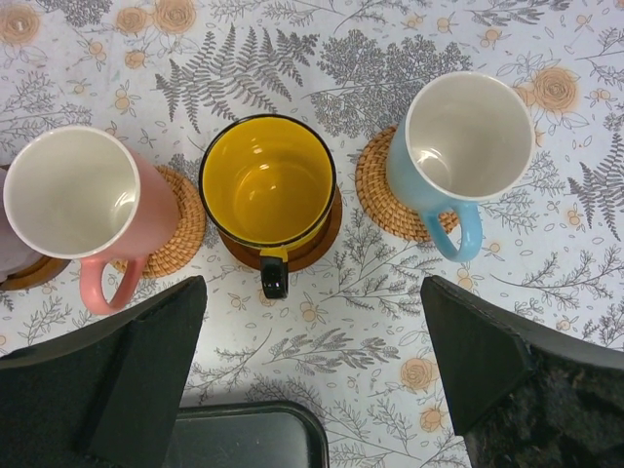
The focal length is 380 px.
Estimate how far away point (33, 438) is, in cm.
6.3
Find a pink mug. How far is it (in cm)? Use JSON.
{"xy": [85, 200], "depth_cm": 28.8}
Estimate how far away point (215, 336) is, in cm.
32.5
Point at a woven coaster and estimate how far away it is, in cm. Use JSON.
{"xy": [395, 218], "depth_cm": 33.3}
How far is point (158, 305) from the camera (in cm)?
10.9
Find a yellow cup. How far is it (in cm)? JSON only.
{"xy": [267, 171], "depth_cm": 32.7}
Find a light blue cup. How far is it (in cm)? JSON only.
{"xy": [462, 146], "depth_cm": 30.0}
